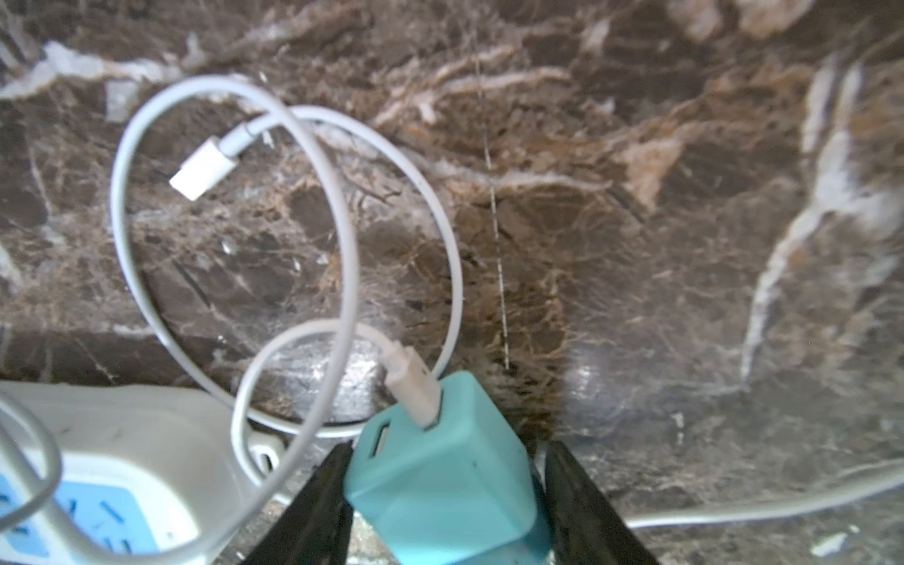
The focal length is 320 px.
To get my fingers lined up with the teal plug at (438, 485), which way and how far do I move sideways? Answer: 0.003 m to the left
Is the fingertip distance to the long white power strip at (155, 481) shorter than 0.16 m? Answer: Yes
